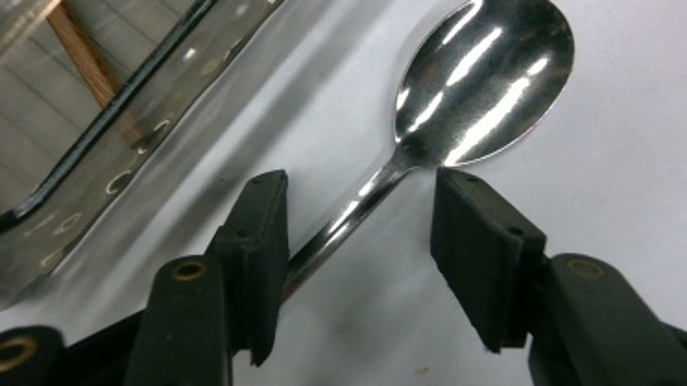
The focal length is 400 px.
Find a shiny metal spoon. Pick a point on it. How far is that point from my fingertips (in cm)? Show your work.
Where the fingertips would meet: at (362, 200), depth ≈ 11.4 cm
Shiny metal spoon: at (481, 82), depth ≈ 10.5 cm
Forward = object depth − fingertip depth = 10.5 − 11.4 = -0.9 cm
Right of the fingertips ≈ 3.0 cm
Down from the fingertips ≈ -3.2 cm
Total distance = √(forward² + right² + down²) = √((-0.9)² + 3.0² + (-3.2)²) = 4.5 cm
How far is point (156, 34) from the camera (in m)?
0.110
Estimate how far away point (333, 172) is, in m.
0.111
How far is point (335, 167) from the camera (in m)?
0.111
